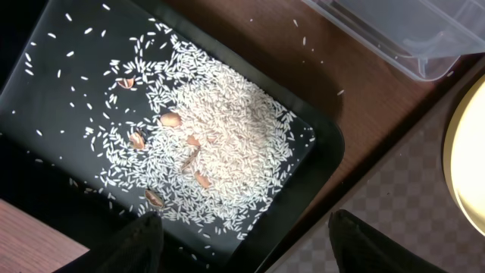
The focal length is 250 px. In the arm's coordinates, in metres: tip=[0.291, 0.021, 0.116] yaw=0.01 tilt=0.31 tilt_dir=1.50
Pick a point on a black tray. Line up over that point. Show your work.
Black tray: pixel (34, 106)
Where the gripper would land: (239, 155)
Offset right in the picture ~ -0.178 m
Offset up in the picture ~ 0.040 m
Picture right, in the arm's axes = (cos(yaw), sin(yaw)) = (cos(0.01), sin(0.01)) = (1.000, 0.010)
Picture up, in the arm's axes = (-sin(yaw), cos(yaw)) = (-0.010, 1.000)
Move = offset right * picture right + offset up * picture up = -0.178 * (1.000, 0.010) + 0.040 * (-0.010, 1.000) = (-0.178, 0.038) m
Target = tip + move = (0.291, 0.021) + (-0.178, 0.038) = (0.113, 0.059) m
Distance to move = sqrt((-0.178)**2 + 0.038**2) = 0.182 m
Lined up before the move (within 0.02 m)? 0.182 >= 0.02, so no
